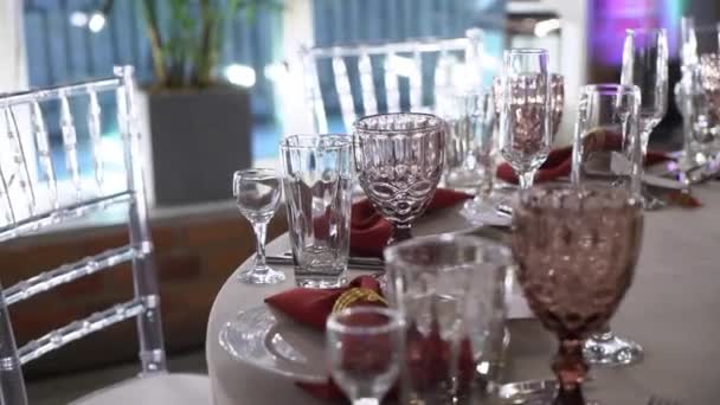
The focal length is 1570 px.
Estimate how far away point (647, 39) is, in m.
1.744
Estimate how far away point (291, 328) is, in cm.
133.7
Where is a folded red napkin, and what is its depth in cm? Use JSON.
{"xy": [561, 166], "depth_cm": 176.9}
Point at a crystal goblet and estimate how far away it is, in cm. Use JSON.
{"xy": [399, 165], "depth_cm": 145.3}
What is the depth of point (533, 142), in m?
1.556
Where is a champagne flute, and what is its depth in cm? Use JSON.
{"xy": [649, 83], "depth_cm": 174.5}
